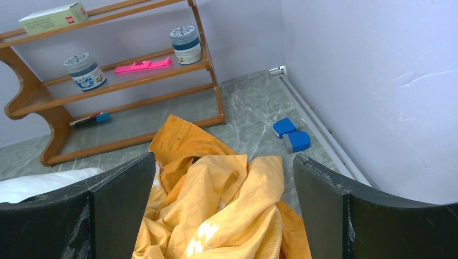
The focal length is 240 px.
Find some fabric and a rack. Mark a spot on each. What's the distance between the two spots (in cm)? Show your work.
Fabric: pixel (218, 216), depth: about 30.2 cm
Rack: pixel (34, 101), depth: about 58.5 cm
Difference in the image plane: about 51.6 cm
Depth difference = 58.5 - 30.2 = 28.3 cm
Total distance = sqrt(difference in the image plane^2 + depth difference^2) = sqrt(51.6^2 + 28.3^2) = 58.9 cm
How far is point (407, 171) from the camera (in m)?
0.350
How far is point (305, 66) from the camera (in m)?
0.605
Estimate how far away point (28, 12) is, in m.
0.536
